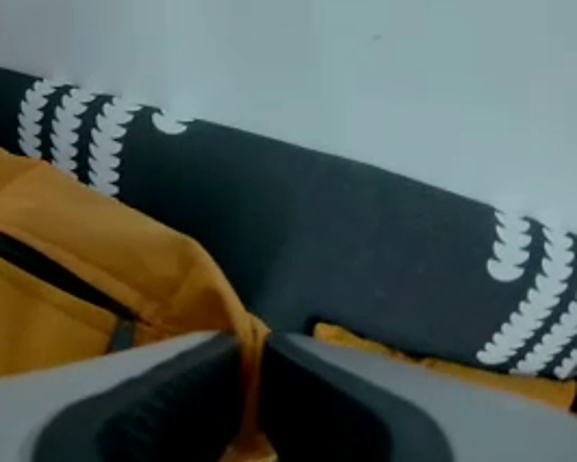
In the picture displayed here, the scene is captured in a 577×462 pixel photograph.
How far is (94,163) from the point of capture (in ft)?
1.138

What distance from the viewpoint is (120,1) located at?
257 mm

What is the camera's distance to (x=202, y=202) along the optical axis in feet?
1.147

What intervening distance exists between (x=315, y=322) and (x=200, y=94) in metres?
0.298

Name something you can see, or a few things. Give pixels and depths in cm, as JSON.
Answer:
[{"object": "sofa", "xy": [385, 224], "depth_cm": 33.3}]

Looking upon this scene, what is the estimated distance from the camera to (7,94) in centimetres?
33.4

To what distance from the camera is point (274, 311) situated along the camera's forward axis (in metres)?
0.407

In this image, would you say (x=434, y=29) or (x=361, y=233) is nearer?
(x=434, y=29)

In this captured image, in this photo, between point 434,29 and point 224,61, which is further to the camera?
point 224,61

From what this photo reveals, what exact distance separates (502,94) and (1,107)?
0.609m

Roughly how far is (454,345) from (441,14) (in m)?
0.366

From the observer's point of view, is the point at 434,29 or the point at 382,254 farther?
the point at 382,254

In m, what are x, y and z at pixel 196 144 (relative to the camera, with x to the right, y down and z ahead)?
(-0.099, -0.092, 0.333)

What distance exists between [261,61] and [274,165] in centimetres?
10.7

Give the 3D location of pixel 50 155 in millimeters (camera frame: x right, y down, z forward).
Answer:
(-307, -89, 352)

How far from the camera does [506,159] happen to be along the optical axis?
30.1cm

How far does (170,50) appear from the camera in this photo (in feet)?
0.962

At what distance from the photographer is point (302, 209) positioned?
0.336 meters
